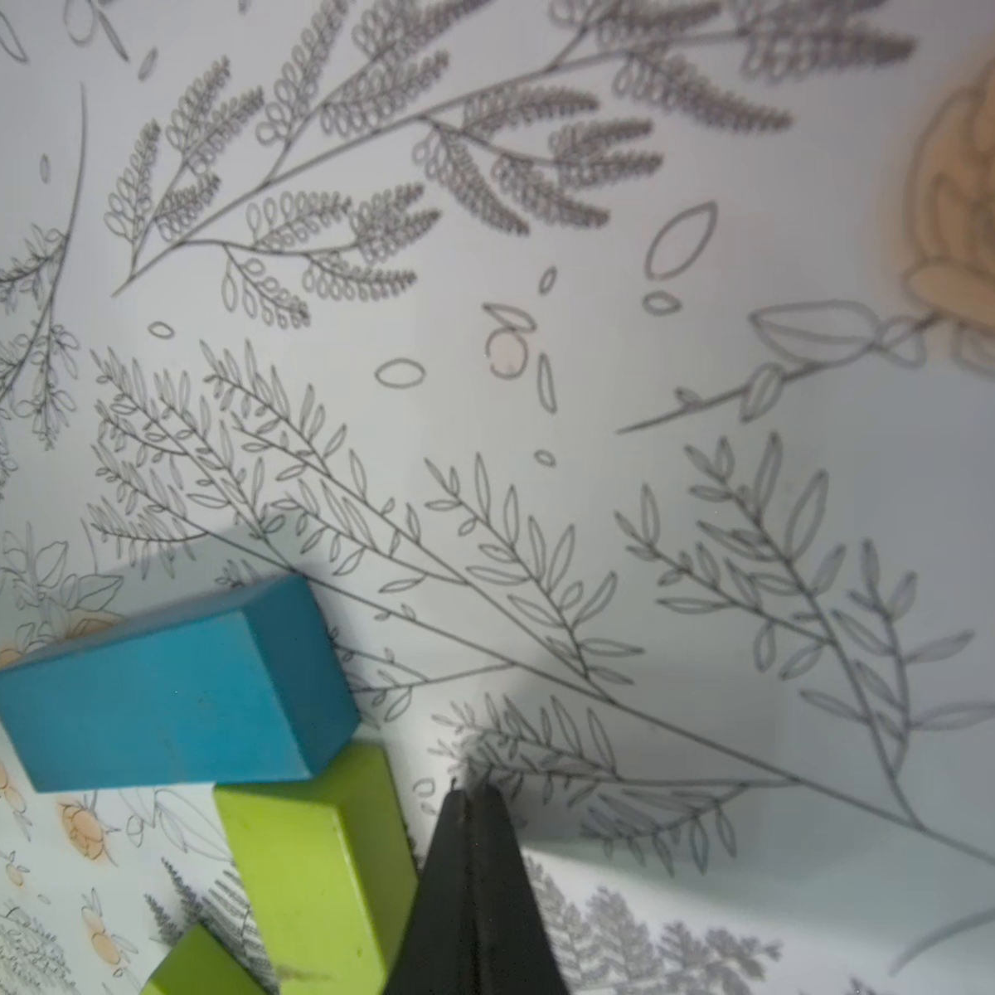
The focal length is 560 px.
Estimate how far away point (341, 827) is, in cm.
9.0
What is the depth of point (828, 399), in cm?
6.1
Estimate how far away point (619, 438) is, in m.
0.07
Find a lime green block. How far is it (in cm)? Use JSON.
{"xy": [315, 834], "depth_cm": 9.3}
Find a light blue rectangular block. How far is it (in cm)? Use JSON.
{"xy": [204, 692], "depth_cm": 9.4}
